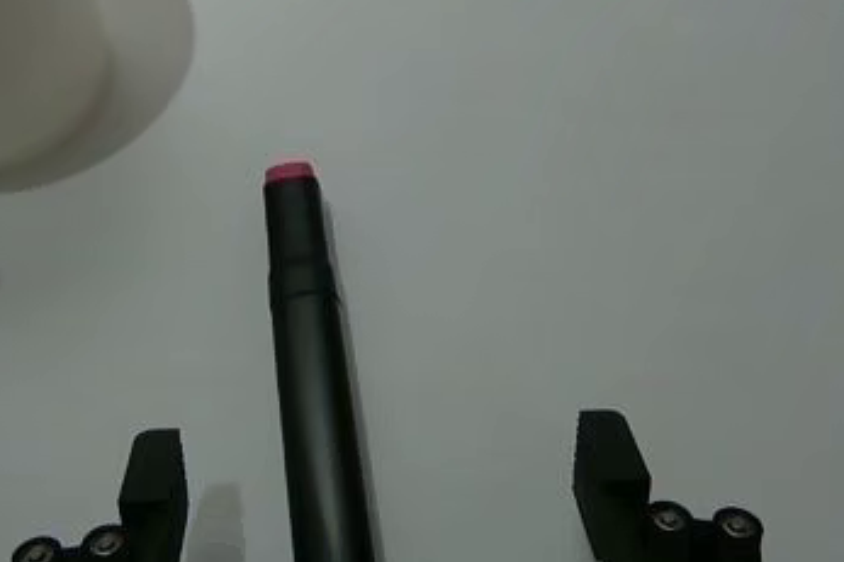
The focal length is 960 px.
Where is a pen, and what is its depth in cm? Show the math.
Pixel: (317, 390)
Endpoints: (281, 411), (358, 404)
Size in pixels = sqrt((358 - 281)**2 + (411 - 404)**2) = 77 px
True size ~ 1.6 cm
Depth = focal length * true size / size in pixels = 960 * 1.6 / 77 = 19.9 cm
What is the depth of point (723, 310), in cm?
22.8
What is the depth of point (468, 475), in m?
0.208
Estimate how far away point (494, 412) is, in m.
0.217
